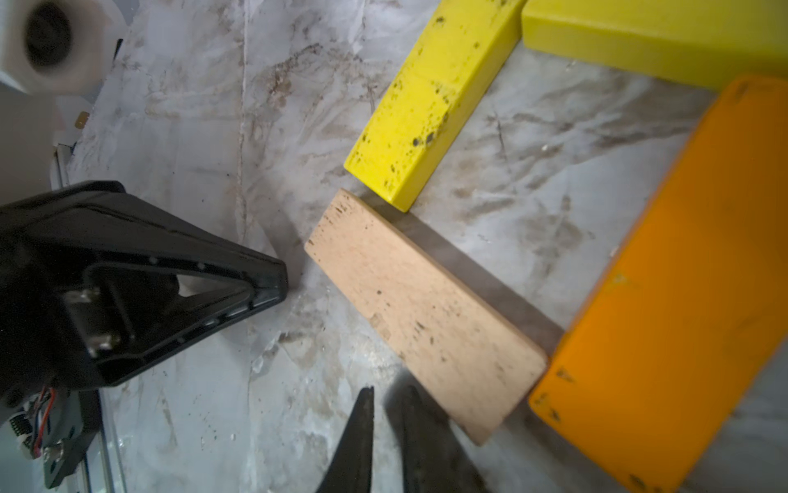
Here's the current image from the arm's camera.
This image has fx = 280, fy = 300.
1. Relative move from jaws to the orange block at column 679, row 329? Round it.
0.06 meters to the right, 0.05 meters up, 0.02 meters back
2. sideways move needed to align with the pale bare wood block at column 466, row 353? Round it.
0.02 meters to the right
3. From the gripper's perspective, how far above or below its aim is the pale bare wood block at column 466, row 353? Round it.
0.03 meters up
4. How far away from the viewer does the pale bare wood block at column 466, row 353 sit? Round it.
about 0.08 meters
